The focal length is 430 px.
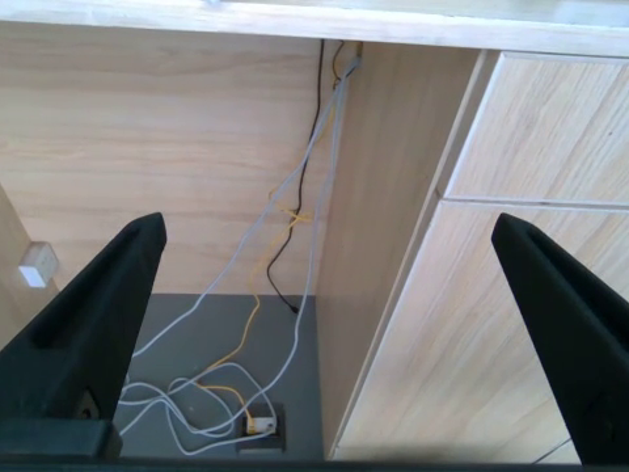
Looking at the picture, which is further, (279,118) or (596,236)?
(279,118)

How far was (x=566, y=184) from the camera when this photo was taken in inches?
14.77

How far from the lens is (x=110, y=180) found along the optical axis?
3.224 feet

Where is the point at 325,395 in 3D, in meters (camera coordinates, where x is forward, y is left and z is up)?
(1.017, -0.027, -0.368)

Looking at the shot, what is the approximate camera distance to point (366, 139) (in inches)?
26.01

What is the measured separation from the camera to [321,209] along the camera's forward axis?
3.472 feet

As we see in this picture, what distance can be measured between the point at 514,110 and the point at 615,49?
0.212ft

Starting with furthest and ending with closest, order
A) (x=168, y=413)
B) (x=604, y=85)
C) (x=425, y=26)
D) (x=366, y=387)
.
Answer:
(x=168, y=413)
(x=366, y=387)
(x=604, y=85)
(x=425, y=26)

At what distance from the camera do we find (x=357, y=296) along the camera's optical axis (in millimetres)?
685

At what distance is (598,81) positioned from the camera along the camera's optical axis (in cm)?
31.0

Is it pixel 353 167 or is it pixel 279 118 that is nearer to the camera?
pixel 353 167

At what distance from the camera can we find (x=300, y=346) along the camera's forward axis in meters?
1.180

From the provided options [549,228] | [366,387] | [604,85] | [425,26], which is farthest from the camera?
[366,387]

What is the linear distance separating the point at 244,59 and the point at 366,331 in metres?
0.525

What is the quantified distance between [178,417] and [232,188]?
558mm

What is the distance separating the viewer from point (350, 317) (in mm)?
732

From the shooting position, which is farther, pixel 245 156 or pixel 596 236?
pixel 245 156

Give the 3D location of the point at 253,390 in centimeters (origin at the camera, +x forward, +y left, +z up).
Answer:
(110.1, 15.0, -38.6)

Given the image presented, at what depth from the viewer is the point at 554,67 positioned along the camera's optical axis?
0.300 m

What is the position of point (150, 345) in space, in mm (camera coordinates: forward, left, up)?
(1165, 433, -292)

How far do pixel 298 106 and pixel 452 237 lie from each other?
54.6 centimetres

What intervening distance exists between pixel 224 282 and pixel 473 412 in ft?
2.433

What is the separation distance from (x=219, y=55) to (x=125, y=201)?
424mm
